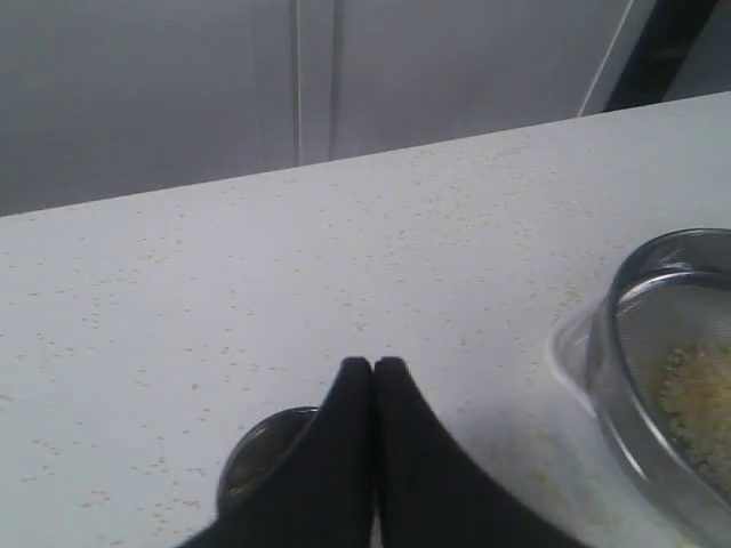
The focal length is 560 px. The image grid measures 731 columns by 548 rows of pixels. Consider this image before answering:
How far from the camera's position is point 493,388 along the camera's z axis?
1.123 feet

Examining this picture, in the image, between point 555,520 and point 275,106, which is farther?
point 275,106

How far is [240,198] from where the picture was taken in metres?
0.431

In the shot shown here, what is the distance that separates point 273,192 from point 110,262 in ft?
0.415

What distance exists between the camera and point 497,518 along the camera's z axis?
64 mm

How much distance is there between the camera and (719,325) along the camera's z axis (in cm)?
37.7

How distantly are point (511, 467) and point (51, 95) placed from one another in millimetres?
740

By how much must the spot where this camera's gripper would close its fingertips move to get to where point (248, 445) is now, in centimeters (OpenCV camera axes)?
(-4.9, 4.9, 11.3)

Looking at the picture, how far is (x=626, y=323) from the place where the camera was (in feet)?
1.220

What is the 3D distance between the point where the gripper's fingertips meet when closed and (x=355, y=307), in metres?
0.253

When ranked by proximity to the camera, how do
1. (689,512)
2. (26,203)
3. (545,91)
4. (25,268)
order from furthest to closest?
(545,91) → (26,203) → (25,268) → (689,512)

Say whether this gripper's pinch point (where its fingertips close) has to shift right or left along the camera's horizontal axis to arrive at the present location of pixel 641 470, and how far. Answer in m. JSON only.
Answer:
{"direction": "right", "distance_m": 0.142}

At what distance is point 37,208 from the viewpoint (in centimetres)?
87.1

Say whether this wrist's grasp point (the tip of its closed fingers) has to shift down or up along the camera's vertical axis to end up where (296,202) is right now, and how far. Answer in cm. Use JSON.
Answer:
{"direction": "up", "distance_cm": 6.7}

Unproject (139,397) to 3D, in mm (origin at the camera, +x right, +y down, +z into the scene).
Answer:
(-127, 85, 322)

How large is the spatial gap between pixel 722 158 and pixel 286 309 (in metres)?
0.411

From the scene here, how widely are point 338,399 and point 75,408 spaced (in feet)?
0.908

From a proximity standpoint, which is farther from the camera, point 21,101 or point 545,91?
point 545,91

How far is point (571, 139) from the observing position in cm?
50.4

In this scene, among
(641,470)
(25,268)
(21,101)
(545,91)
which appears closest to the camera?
(641,470)

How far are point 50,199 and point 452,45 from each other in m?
0.678

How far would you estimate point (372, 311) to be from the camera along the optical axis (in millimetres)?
372

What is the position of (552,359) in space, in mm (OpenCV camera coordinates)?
(116, 68, 347)

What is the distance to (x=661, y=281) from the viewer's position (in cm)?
38.7

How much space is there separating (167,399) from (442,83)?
31.40 inches

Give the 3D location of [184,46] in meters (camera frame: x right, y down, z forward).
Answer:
(-0.245, -0.277, 0.773)
